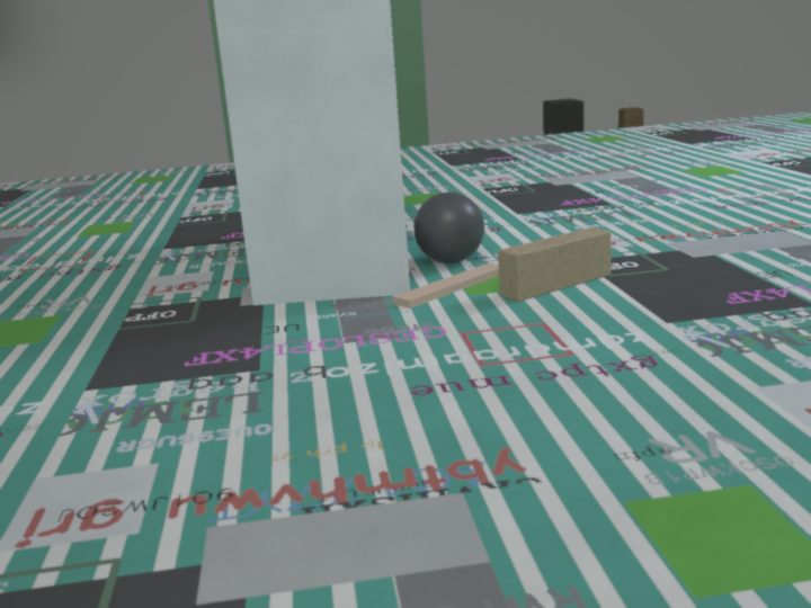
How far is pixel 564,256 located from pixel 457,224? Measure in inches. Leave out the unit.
2.6

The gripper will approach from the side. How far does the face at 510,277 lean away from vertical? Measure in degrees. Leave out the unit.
0

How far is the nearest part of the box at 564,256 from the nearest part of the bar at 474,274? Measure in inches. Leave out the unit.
0.9

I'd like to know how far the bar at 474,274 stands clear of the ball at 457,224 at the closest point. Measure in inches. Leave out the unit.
0.5

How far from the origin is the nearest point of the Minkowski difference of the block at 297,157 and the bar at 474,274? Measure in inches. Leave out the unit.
0.2

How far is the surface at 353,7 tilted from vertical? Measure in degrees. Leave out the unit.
0

